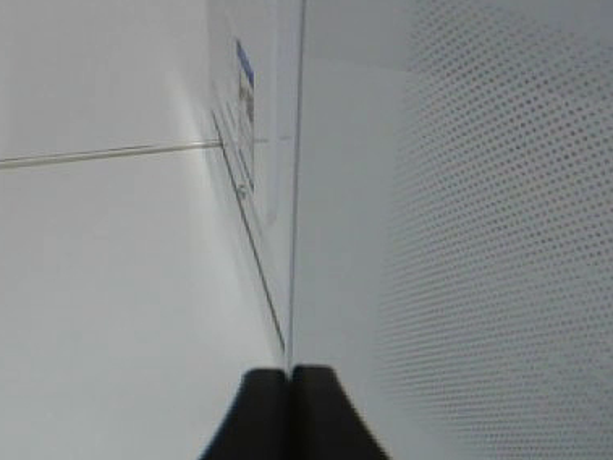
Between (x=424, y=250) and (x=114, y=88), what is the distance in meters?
0.44

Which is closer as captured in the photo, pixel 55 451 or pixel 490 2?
pixel 490 2

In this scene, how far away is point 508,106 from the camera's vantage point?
21.1 centimetres

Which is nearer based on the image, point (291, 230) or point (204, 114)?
point (291, 230)

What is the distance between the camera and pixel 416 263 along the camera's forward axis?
0.867 ft

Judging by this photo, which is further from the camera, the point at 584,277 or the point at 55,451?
the point at 55,451

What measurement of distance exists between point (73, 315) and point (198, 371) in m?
0.08

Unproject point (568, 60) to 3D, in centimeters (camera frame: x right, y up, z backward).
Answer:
(6.2, 4.0, -19.3)

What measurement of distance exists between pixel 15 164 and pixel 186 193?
12.7 centimetres

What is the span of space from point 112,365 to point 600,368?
252 millimetres

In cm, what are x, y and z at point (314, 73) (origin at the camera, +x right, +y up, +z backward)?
(0.3, 5.2, -26.7)

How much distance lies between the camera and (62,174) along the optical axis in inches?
21.26

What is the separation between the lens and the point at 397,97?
0.24 metres

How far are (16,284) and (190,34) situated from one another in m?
0.34

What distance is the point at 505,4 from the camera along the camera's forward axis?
20.0 centimetres

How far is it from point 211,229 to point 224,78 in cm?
9.2

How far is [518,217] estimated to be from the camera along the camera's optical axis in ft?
0.73

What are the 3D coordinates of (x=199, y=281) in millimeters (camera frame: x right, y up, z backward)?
(-61, -29, -451)

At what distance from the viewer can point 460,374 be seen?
26.7 centimetres

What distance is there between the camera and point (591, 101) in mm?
192

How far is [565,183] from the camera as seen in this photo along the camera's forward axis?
0.676ft

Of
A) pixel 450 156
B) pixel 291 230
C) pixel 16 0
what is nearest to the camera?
pixel 450 156

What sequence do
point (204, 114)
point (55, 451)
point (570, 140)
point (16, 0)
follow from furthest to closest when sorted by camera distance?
point (16, 0) → point (204, 114) → point (55, 451) → point (570, 140)
